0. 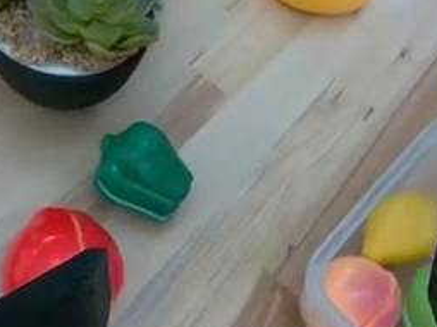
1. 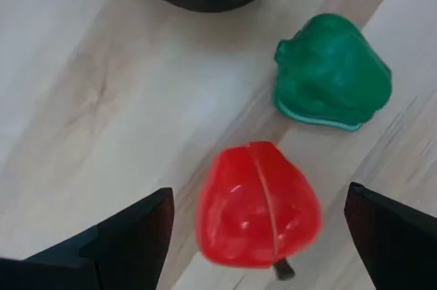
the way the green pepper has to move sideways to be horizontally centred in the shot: left.
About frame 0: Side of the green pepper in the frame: left.
